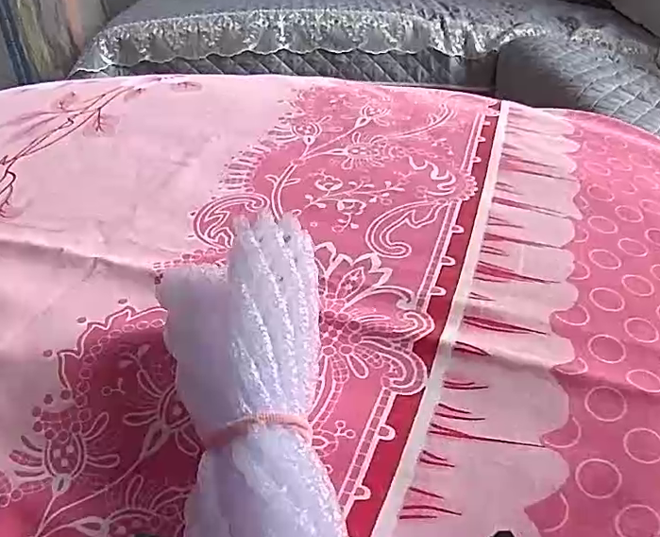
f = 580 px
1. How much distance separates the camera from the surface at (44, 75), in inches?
65.7 inches
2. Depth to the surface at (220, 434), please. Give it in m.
0.149 metres
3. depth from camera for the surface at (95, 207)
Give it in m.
0.295 metres
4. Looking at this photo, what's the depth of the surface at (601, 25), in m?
1.404 metres
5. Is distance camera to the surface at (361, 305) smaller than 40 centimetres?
Yes
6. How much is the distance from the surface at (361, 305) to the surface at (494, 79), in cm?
116.6 centimetres
